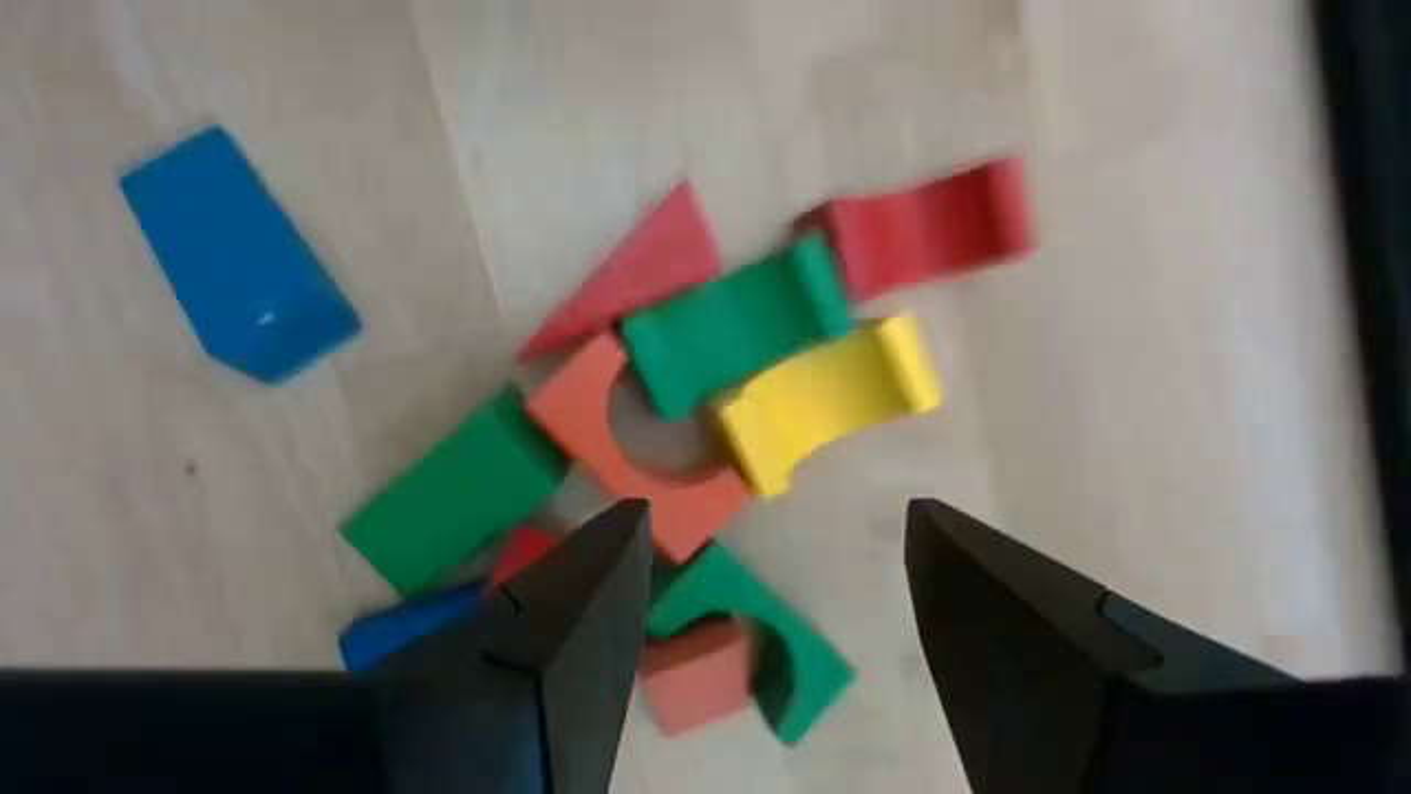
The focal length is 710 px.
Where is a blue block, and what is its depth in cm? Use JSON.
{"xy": [272, 316], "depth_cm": 17.7}
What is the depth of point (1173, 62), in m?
0.24
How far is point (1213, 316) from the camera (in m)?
0.25
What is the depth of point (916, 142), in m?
0.22
